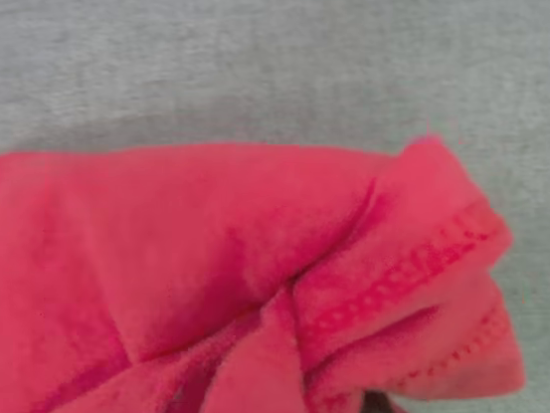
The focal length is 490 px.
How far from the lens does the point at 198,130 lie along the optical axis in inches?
6.20

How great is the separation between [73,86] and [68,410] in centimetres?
10.1

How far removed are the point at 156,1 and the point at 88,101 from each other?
0.037 metres

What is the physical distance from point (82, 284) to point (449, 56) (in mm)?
129

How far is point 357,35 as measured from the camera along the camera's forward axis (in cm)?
15.5

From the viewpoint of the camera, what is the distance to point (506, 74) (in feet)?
0.488

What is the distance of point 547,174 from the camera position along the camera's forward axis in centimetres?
14.3

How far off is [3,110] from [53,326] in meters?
0.072

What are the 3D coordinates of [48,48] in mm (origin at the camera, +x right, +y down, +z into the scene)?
(-72, -49, 170)

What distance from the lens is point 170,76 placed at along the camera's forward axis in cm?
16.2

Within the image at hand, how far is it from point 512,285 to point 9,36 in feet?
0.578

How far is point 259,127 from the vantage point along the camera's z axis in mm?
155

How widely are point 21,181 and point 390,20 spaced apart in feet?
0.396

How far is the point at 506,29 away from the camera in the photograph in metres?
0.151

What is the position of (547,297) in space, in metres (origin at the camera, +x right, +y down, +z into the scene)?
(0.080, 0.026, 0.138)

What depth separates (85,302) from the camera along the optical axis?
0.151m

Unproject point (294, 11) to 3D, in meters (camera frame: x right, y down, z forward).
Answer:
(0.006, -0.058, 0.159)

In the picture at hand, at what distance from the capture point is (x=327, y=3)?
6.22 inches
